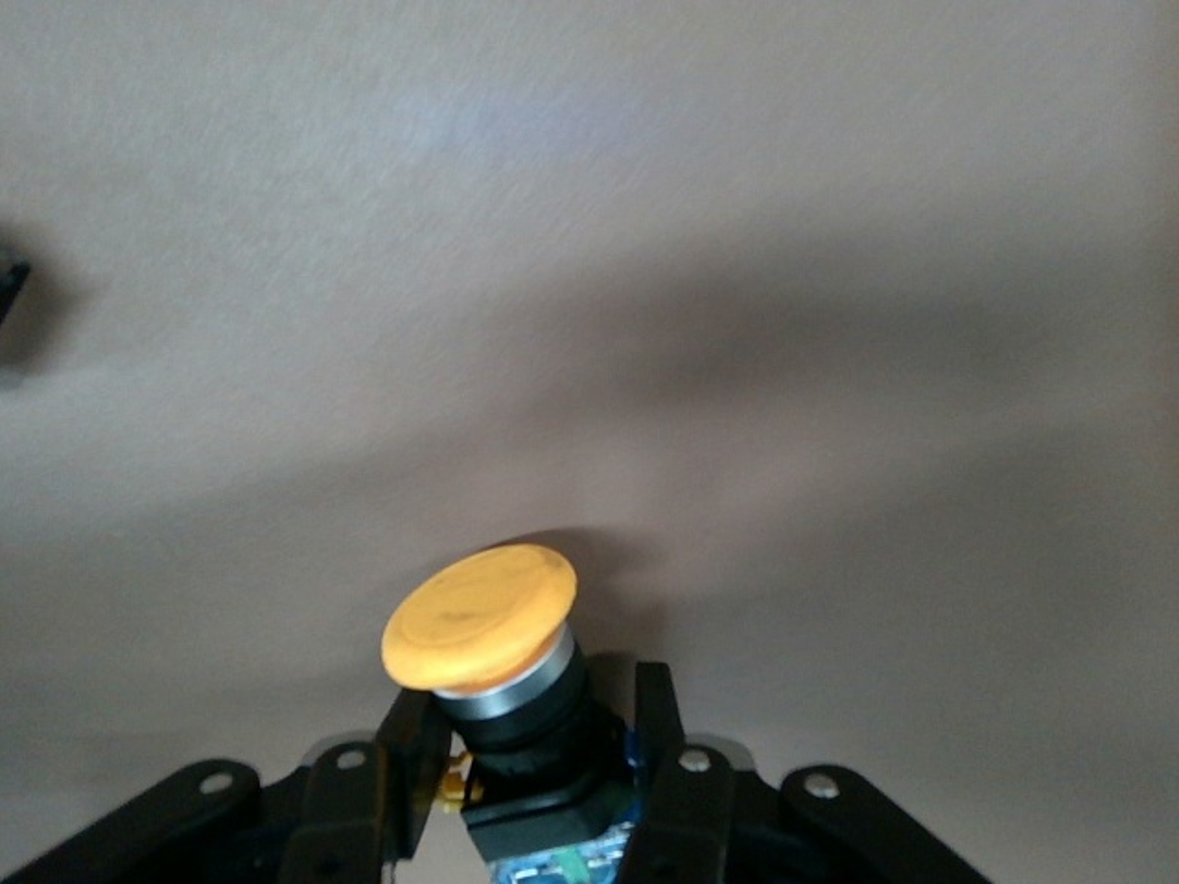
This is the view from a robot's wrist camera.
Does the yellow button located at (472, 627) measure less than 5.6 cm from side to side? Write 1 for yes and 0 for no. 1
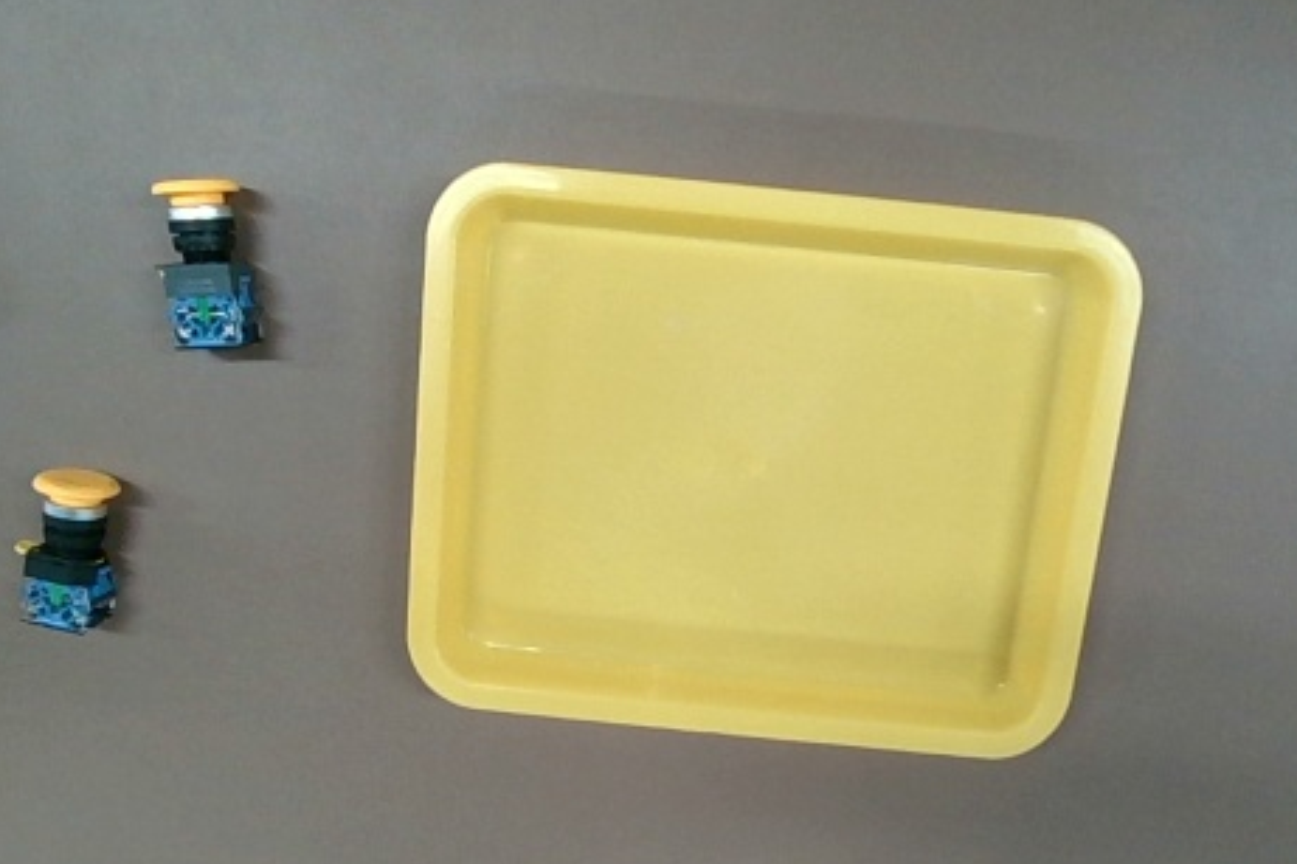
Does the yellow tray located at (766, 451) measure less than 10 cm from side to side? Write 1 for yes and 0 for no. 0
